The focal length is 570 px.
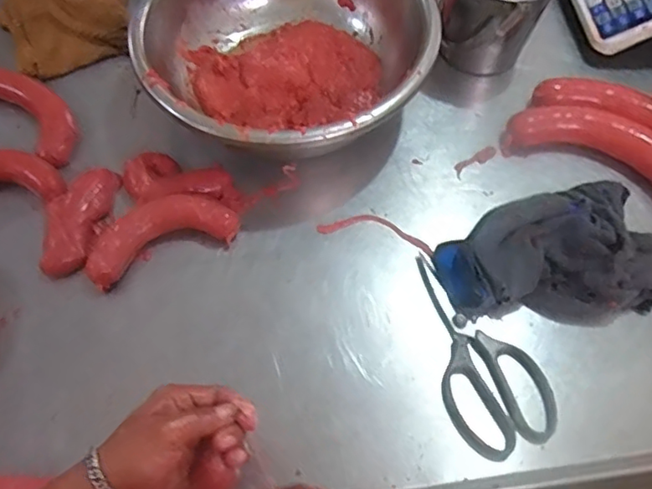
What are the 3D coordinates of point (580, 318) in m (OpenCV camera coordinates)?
(0.254, 0.073, 0.603)

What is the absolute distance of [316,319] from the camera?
58.7 cm

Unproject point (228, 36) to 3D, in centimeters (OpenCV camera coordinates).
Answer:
(-13.7, -28.9, 76.5)

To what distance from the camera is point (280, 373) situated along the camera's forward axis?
565 millimetres

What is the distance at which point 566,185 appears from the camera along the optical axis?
675 millimetres

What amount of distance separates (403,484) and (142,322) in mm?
298

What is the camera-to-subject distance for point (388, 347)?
58.8 cm

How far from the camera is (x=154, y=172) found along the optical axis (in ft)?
2.075

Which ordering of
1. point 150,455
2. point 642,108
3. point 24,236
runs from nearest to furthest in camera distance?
point 150,455 → point 24,236 → point 642,108

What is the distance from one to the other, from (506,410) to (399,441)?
4.15 inches

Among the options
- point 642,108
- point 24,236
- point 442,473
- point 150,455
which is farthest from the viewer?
point 642,108

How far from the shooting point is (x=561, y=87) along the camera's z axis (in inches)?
27.50

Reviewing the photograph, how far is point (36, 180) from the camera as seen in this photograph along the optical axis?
0.610 m

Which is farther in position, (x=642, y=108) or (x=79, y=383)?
(x=642, y=108)

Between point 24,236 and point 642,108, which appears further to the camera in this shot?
point 642,108

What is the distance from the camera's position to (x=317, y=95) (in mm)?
696

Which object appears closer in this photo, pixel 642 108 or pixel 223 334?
pixel 223 334

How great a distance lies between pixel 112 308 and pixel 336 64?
0.399 metres

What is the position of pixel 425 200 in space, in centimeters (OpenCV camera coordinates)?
(11.4, -5.2, 67.3)

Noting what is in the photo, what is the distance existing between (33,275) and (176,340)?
181mm

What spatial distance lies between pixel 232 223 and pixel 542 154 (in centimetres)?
37.1

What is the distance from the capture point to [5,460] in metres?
0.531

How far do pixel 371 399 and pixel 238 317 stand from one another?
153mm
